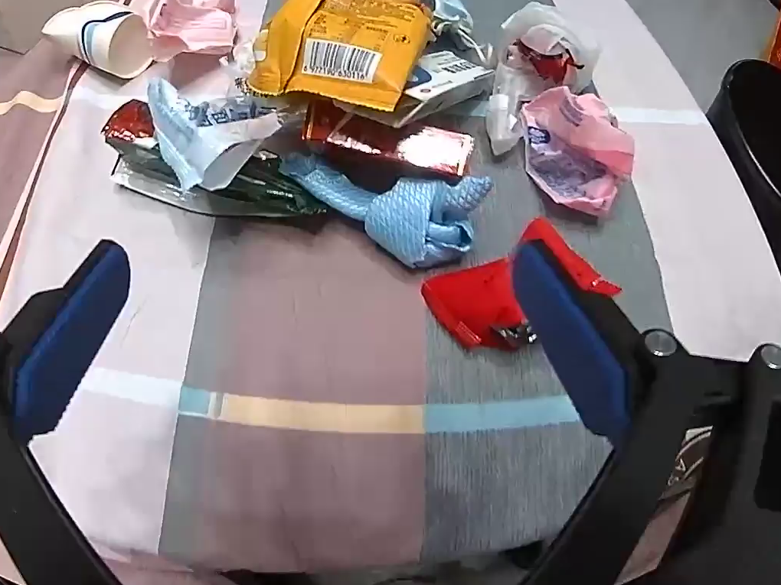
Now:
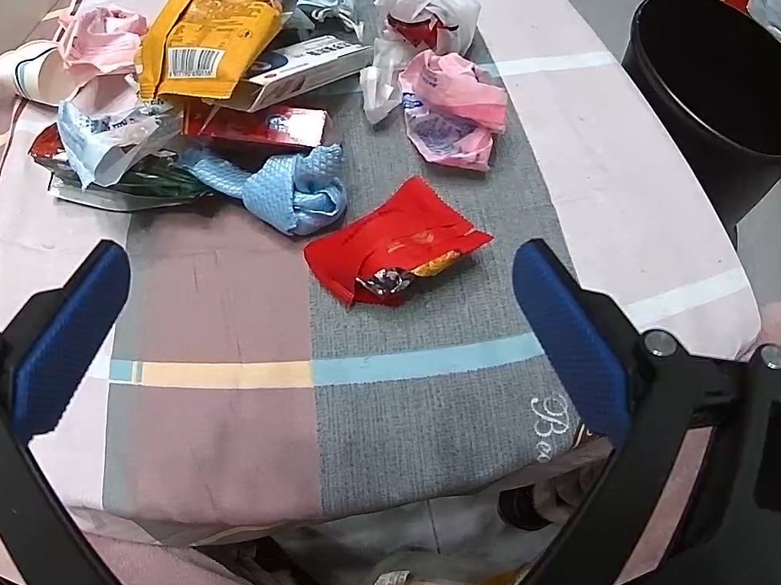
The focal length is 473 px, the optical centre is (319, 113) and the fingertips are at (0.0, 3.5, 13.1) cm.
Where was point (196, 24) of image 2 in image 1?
[339, 17]
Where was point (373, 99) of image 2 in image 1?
[502, 128]
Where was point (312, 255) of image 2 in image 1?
[434, 291]
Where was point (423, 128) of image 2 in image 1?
[546, 166]
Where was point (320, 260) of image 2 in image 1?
[445, 298]
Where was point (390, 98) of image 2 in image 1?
[513, 129]
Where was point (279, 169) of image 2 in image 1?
[414, 194]
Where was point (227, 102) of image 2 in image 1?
[373, 112]
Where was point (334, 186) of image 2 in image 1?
[469, 219]
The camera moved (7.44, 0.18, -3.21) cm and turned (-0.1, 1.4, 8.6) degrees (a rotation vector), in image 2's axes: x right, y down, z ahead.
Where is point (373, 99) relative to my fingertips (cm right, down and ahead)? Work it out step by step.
In image 1: (502, 128)
Lens distortion: too large to triangulate
Depth ≈ 32.5 cm
Right of the camera = (x - centre x) × depth / focal length = (373 - 319) × 32.5 / 473 = 3.7 cm
Down from the camera = (y - centre y) × depth / focal length = (99 - 113) × 32.5 / 473 = -1.0 cm
From the fingertips = (right, down, depth) - fingertips = (3.7, -1.0, 32.5) - (0.0, 3.5, 13.1) = (3.7, -4.5, 19.4) cm
Between the fingers? no
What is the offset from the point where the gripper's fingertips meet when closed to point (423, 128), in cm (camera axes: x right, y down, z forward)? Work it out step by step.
In image 1: (546, 166)
Lens distortion: too large to triangulate
Depth ≈ 32.0 cm
Right of the camera ≈ 7.2 cm
Down from the camera ≈ 1.0 cm
From the fingertips = (right, down, depth) - fingertips = (7.2, 1.0, 32.0) - (0.0, 3.5, 13.1) = (7.2, -2.5, 18.9) cm
Between the fingers? no
